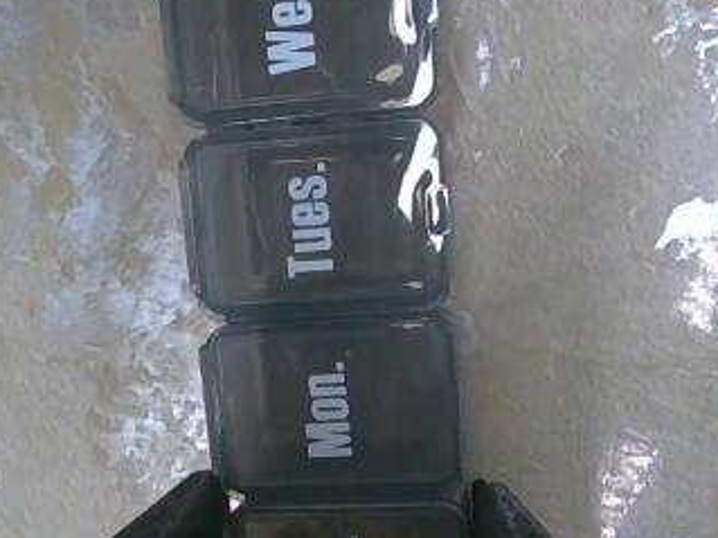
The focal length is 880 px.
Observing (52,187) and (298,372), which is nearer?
(298,372)

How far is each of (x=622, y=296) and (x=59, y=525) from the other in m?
0.112

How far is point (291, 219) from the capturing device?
0.131m

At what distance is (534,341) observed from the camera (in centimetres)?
14.9

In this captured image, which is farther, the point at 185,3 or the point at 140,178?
the point at 140,178

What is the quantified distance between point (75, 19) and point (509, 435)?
0.340 ft

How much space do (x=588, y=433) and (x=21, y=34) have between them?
0.120m

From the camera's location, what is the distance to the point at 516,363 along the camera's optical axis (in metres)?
0.150

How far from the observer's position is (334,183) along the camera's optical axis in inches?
5.09

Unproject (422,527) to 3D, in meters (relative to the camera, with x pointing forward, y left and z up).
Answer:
(0.131, -0.010, -0.040)

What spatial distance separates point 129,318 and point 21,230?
0.025m

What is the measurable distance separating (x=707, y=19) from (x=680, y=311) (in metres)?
0.047

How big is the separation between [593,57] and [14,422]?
12.2cm

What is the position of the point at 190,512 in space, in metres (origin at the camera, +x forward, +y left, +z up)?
(0.119, 0.023, -0.034)

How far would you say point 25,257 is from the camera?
6.37 inches

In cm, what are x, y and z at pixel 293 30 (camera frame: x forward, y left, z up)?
(12.9, 0.9, 3.4)

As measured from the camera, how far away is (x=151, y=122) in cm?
15.6

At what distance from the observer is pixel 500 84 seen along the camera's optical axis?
146 mm

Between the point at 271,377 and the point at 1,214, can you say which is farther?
the point at 1,214

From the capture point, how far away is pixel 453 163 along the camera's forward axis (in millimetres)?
149

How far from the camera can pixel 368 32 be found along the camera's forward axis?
12.7cm
